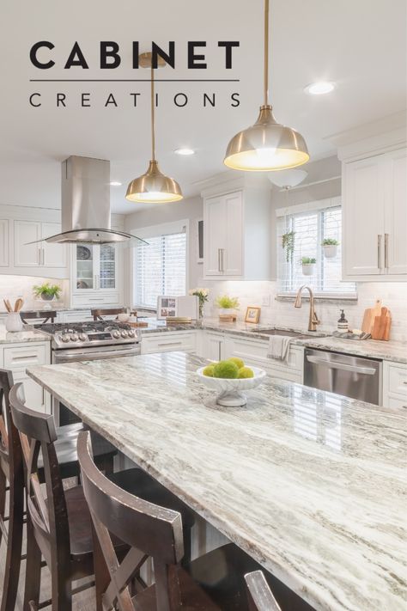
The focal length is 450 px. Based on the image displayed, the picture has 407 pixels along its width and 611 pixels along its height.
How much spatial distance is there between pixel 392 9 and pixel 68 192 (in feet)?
9.70

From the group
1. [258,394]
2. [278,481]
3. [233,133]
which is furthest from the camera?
[233,133]

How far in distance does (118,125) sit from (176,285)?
139 inches

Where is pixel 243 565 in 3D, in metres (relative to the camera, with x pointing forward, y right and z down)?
(1.19, 0.11, 0.69)

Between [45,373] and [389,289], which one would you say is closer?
[45,373]

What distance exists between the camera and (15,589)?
164 cm

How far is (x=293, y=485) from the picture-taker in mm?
1060

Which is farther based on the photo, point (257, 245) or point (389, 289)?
point (257, 245)

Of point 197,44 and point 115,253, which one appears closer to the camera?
point 197,44

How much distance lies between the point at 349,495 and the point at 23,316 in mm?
5576

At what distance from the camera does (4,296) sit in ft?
23.3

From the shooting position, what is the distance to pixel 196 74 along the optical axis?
2445 millimetres

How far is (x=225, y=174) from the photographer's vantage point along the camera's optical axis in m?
4.70

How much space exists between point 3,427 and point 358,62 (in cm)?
244

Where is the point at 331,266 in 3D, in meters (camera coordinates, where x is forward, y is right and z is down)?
(4.18, 1.20, -0.36)

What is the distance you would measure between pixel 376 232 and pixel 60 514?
286cm

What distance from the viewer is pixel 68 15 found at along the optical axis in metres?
1.92

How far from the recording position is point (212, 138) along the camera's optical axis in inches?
140

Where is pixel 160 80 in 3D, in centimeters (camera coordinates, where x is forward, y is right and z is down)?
(251, -24, -127)

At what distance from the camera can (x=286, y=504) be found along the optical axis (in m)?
0.97

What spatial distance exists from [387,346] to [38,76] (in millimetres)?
2841

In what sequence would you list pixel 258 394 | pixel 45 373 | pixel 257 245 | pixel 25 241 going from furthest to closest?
pixel 25 241 → pixel 257 245 → pixel 45 373 → pixel 258 394

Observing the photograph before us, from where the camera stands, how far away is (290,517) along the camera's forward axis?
917 mm
